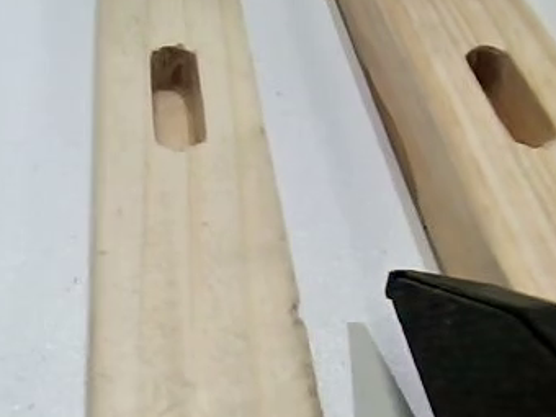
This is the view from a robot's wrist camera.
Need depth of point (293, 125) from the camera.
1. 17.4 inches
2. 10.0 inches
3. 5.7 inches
3
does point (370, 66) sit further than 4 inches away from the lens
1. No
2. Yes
2
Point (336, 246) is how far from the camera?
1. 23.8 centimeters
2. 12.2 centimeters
2
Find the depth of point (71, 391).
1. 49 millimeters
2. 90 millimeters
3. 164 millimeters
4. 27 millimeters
2
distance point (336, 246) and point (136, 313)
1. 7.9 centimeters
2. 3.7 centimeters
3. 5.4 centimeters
3
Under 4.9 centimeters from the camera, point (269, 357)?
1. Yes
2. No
2
